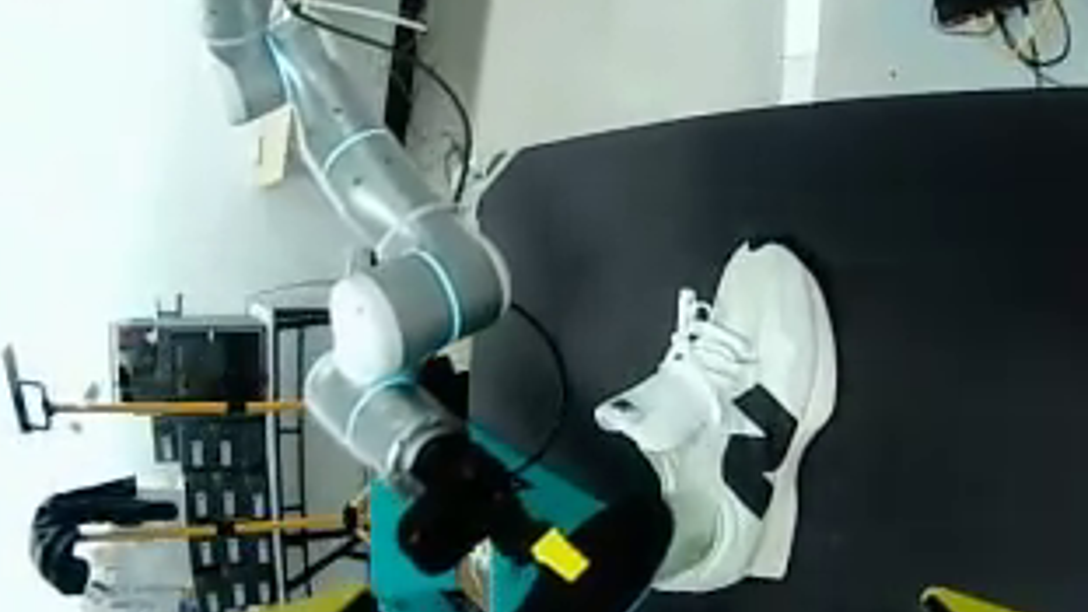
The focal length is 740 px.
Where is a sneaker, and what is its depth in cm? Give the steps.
Pixel: (736, 403)
Opposite edges: (715, 299), (715, 589)
Apparent span = 589 - 299 = 290 px
True span ≈ 23.4 cm
Depth = focal length · true span / apparent span = 740 · 23.4 / 290 = 59.7 cm
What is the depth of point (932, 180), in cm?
49.7
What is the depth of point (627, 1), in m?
2.038
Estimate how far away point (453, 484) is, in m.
0.596
